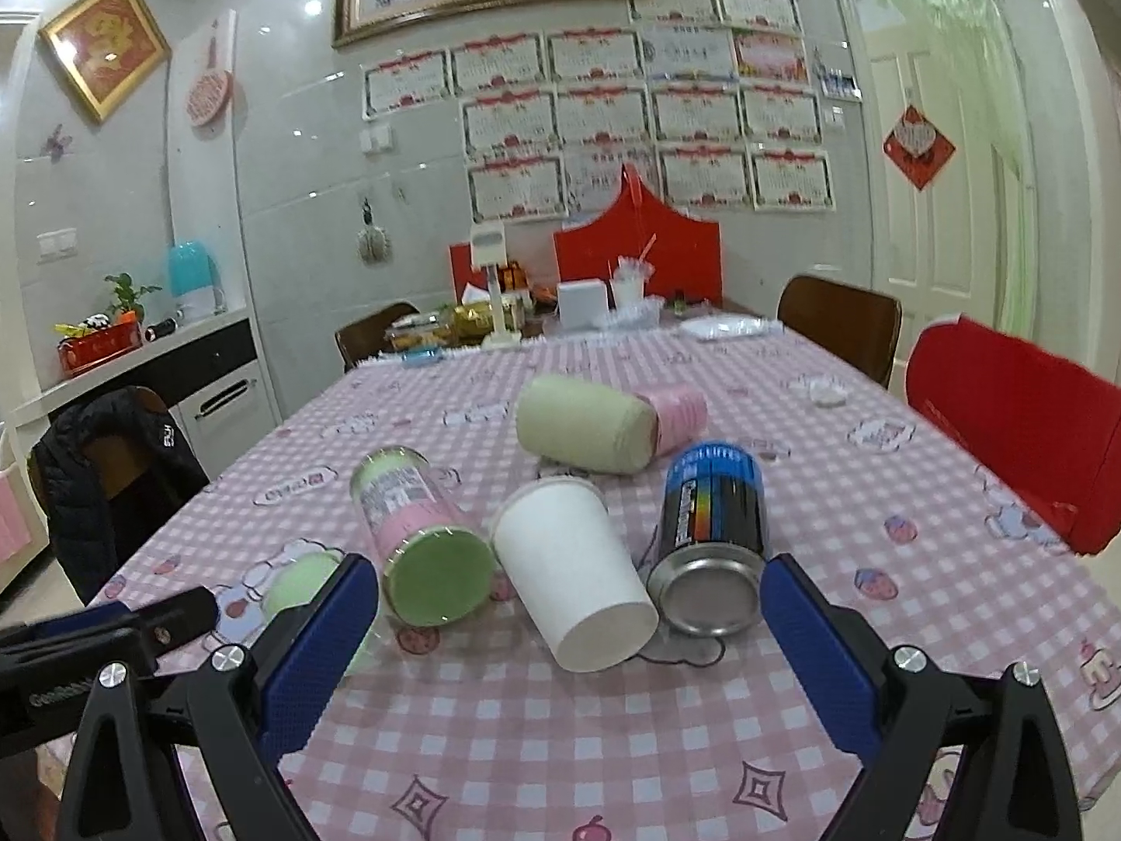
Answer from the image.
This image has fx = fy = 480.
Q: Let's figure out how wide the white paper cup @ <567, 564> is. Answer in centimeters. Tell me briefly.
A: Edge to edge, the white paper cup @ <567, 564> spans 5.7 cm.
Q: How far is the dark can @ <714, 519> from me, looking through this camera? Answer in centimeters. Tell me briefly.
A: The estimated depth of the dark can @ <714, 519> from the camera is 22.1 cm.
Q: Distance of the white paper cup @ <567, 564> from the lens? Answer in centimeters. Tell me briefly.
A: The range from the camera to the white paper cup @ <567, 564> is 21.9 cm.
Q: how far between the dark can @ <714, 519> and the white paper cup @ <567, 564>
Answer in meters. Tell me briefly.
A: The dark can @ <714, 519> and the white paper cup @ <567, 564> are 0.074 m apart.
